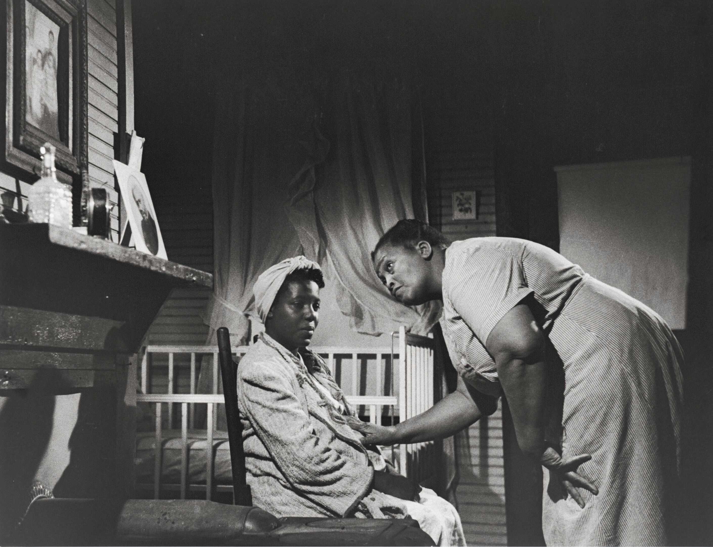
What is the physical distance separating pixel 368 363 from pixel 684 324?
6.23 ft

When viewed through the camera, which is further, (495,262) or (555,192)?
(555,192)

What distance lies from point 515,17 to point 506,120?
2.11 ft

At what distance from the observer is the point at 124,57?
2.61m

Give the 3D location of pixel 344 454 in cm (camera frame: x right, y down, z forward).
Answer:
(-4, 64, 233)

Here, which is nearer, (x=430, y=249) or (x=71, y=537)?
(x=71, y=537)

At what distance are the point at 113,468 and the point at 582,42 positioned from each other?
3.42 meters

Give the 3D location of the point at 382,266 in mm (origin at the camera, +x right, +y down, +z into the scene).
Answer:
(85, -24, 2162)

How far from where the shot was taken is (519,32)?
4.18 meters

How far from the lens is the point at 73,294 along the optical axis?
6.43ft

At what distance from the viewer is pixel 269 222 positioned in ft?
14.7

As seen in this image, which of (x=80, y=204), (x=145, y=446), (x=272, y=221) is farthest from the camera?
(x=272, y=221)

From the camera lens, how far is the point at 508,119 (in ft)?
14.0

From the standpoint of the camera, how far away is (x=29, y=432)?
1.88m

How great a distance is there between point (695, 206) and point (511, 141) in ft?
3.90

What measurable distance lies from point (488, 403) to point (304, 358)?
76cm

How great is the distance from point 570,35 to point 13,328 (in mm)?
3516

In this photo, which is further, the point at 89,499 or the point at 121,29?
the point at 121,29

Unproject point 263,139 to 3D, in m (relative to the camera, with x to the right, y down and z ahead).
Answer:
(-0.64, -0.92, 4.51)

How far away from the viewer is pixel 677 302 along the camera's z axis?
3572 mm

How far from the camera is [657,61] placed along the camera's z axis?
379 centimetres

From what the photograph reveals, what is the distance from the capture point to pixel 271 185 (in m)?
4.50

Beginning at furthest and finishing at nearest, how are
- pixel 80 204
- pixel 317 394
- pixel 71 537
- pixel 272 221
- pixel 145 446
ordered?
pixel 272 221 → pixel 145 446 → pixel 317 394 → pixel 80 204 → pixel 71 537
